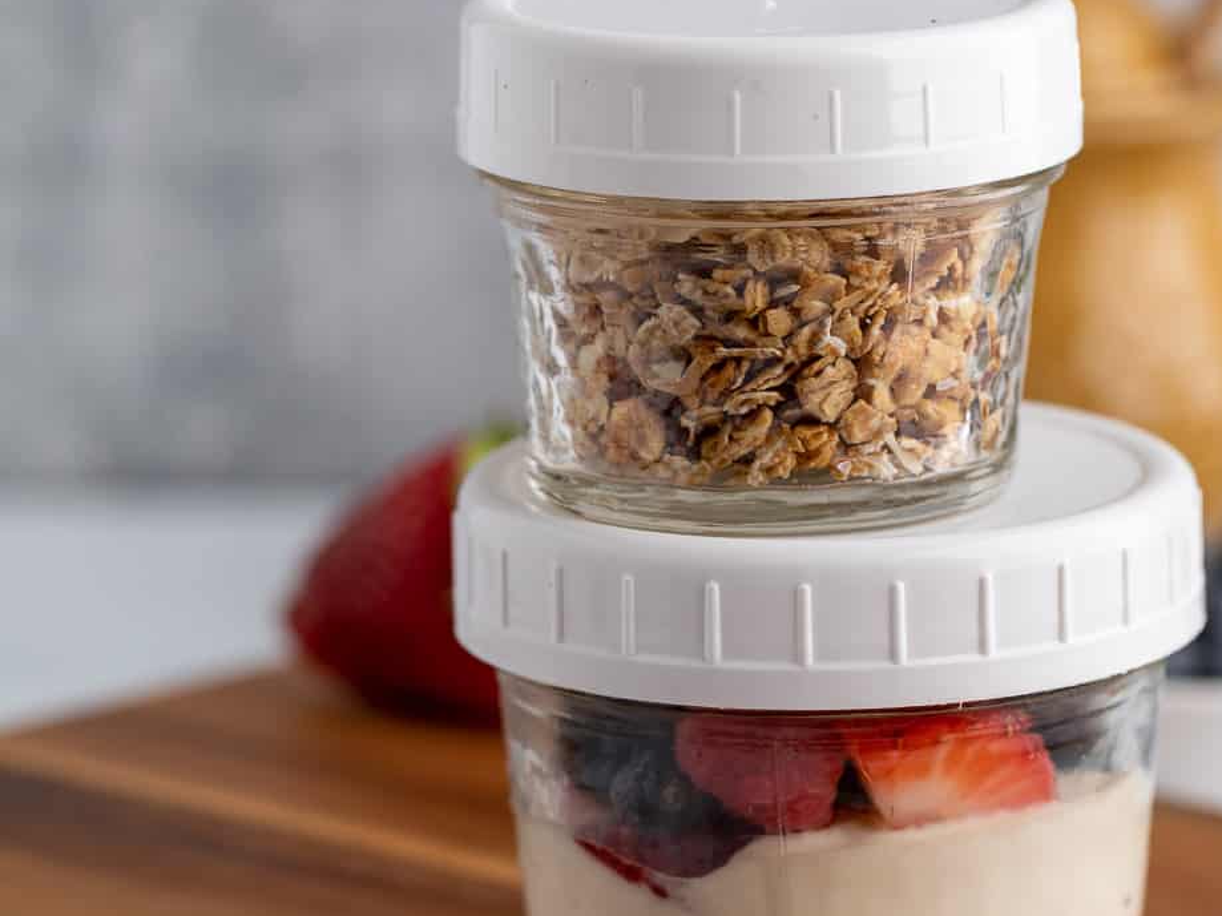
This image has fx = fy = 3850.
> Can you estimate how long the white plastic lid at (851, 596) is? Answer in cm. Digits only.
8.7
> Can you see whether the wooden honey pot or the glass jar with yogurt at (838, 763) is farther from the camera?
wooden honey pot
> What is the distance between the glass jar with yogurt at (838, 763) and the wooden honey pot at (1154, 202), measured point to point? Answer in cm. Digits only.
24.0
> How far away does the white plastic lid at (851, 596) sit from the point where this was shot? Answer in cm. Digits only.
44.7
